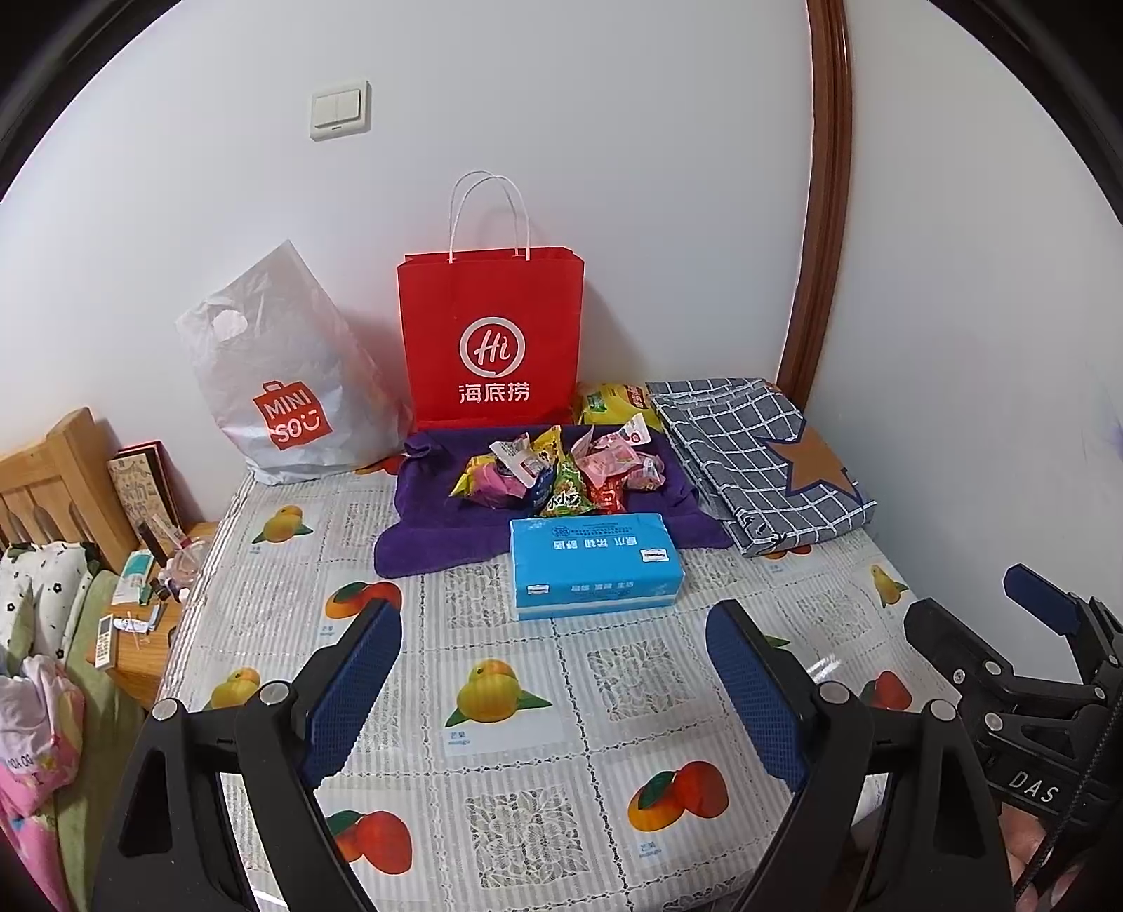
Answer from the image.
Whats the length of the blue tissue pack
Use centimetres.
15.2 cm
Could you estimate how far the blue tissue pack is from the camera (centimetres)?
37.1 cm
Which is closer to the camera if you compare the fruit-print tablecloth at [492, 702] and the purple towel?
The fruit-print tablecloth
Please tell me whether the folded grey checked cloth or the white Miniso plastic bag at [281, 386] is farther from the camera.
The folded grey checked cloth
What is the depth value of the red paper bag at [492, 337] (centimetres)?
52.1 cm
